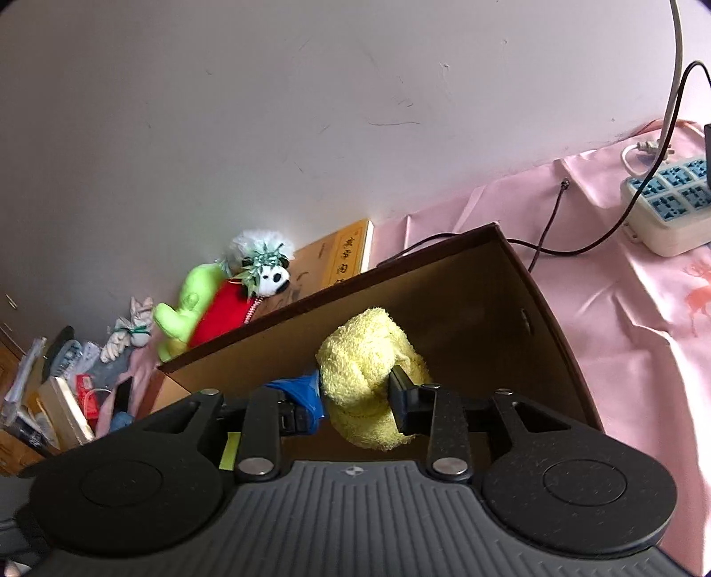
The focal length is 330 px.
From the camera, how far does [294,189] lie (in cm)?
45.9

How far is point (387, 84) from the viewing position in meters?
0.344

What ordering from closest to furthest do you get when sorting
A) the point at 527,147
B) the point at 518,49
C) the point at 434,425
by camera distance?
1. the point at 434,425
2. the point at 518,49
3. the point at 527,147

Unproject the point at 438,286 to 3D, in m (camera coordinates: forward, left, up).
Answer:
(0.207, -0.053, 0.002)

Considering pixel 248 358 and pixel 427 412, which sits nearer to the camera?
pixel 427 412

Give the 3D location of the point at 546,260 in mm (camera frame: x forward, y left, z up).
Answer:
(270, -177, 27)

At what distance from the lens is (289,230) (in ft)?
1.665

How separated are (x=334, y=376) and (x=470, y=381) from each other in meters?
0.138

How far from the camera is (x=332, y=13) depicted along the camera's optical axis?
0.940 feet

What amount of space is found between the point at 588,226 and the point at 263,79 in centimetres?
41.3

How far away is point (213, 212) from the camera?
1.632 feet

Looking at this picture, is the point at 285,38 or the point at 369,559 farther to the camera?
the point at 285,38

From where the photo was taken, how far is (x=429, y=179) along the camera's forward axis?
0.423 meters

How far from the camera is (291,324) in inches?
9.23

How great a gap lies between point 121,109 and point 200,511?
0.584m

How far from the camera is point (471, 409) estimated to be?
8.5 centimetres

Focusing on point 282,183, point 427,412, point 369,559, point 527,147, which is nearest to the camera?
point 369,559

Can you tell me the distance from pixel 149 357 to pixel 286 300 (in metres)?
0.382

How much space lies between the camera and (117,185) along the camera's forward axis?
472 mm

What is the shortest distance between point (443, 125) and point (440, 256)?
0.853ft

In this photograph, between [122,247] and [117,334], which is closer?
[122,247]

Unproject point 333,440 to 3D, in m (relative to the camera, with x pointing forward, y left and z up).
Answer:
(0.228, 0.016, -0.112)

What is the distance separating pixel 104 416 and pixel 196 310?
1.175 ft
